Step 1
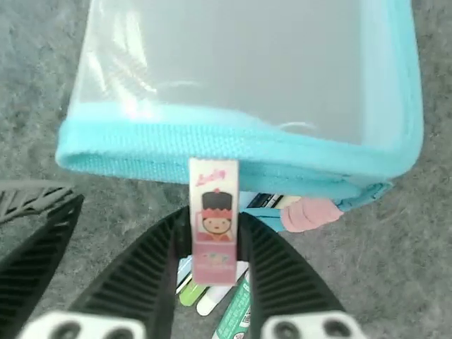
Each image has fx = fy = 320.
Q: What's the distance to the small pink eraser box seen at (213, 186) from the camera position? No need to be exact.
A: I'd say 11 cm.
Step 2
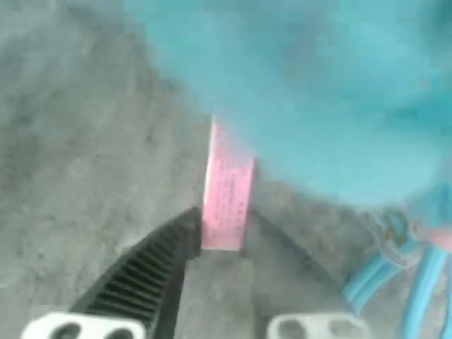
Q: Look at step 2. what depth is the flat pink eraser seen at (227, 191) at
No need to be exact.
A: Around 12 cm.
